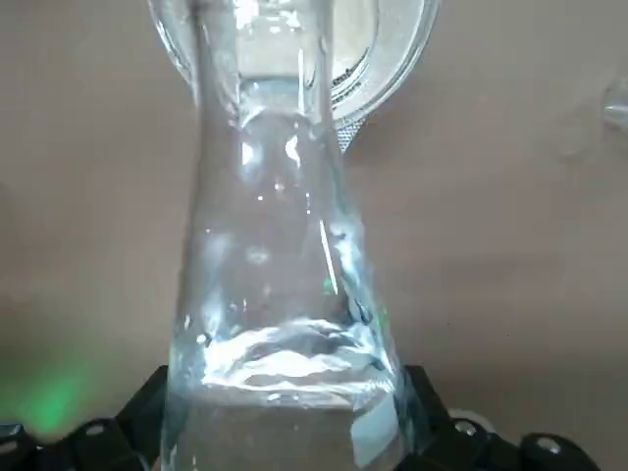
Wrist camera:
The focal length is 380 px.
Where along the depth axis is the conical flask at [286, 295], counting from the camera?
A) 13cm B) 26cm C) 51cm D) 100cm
B) 26cm
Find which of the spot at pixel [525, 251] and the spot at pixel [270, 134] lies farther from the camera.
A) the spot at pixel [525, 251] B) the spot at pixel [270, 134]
A) the spot at pixel [525, 251]
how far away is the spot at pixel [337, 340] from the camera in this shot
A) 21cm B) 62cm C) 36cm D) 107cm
A) 21cm
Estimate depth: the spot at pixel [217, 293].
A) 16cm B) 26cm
B) 26cm
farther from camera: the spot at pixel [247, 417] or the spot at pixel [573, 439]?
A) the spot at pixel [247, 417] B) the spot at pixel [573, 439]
B) the spot at pixel [573, 439]
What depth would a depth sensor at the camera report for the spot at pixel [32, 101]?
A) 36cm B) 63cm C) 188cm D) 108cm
A) 36cm
